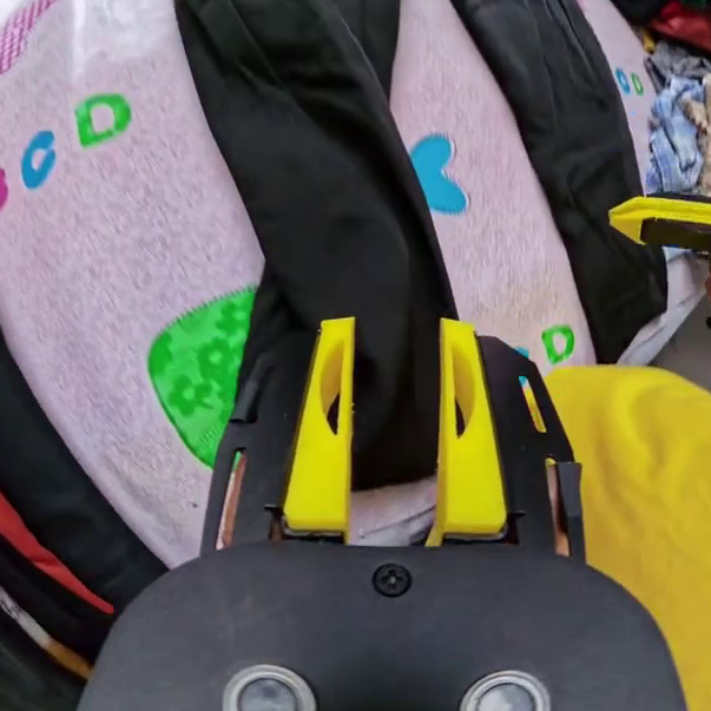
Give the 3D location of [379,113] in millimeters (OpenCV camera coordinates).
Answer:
(14, -176, 202)

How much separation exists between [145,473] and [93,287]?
14.8 cm

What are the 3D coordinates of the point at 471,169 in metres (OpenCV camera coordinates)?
(0.106, -0.173, 0.265)

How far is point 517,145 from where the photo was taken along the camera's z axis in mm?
272

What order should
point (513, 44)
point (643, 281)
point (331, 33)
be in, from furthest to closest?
point (643, 281)
point (513, 44)
point (331, 33)

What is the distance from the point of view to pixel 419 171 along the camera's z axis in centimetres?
25.2

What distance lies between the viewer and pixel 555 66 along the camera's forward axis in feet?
0.85

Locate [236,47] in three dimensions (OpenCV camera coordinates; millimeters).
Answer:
(-98, -230, 175)

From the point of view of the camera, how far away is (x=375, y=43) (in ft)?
0.68

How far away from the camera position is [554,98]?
270mm

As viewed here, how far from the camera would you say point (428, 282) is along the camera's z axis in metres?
0.25

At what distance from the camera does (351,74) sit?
0.619ft

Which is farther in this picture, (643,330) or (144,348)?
(643,330)

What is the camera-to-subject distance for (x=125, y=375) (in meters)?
0.21

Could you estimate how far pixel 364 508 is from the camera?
0.30 m

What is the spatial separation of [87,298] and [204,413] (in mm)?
123

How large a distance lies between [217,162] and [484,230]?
236 millimetres

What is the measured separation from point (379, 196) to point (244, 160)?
10.1 centimetres

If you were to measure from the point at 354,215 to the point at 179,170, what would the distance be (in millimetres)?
133

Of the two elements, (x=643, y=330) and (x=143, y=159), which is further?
(x=643, y=330)

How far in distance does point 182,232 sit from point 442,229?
21.0 cm

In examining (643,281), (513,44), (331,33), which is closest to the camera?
(331,33)

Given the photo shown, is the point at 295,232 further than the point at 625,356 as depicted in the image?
No
